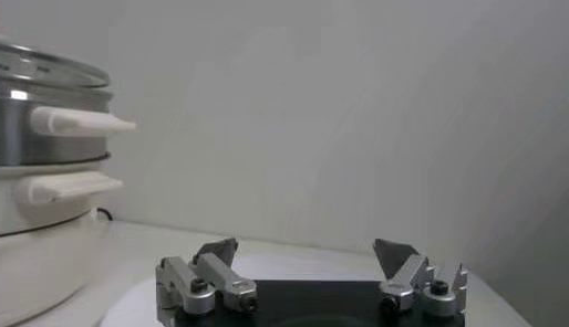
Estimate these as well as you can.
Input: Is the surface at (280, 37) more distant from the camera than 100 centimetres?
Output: no
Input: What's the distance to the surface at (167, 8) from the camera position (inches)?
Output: Roughly 25 inches.
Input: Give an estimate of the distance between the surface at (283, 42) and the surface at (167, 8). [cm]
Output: Just about 22 centimetres.
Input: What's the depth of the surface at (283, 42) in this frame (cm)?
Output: Estimated at 61 centimetres.
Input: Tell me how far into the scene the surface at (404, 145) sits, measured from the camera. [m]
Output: Maybe 0.60 metres.
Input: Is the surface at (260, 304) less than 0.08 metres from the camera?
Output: no
